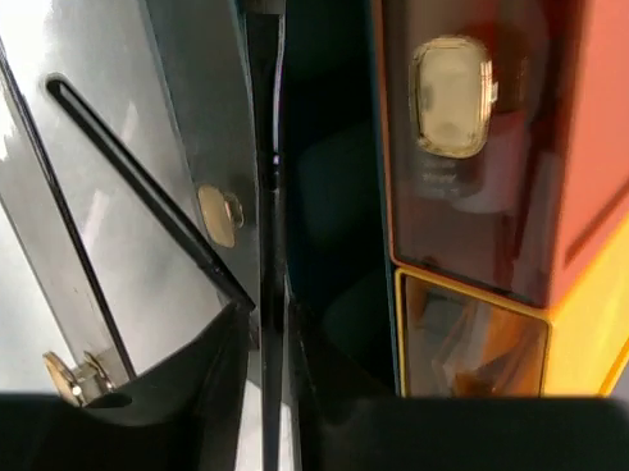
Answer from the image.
<question>Quick one: depth of the spot at <220, 67> in inches? Digits only.</question>
<answer>10.1</answer>
<question>Distance of the spot at <625, 265> from the lens in inches? Digits only.</question>
<answer>11.0</answer>
<question>Taking 20 in as the threshold, is the spot at <164, 56> beyond it from the camera? Reply YES or NO.</question>
<answer>NO</answer>
<question>Is it the case that the spot at <525, 234> is closer to the camera than the spot at <296, 146>? Reply YES or NO.</question>
<answer>YES</answer>
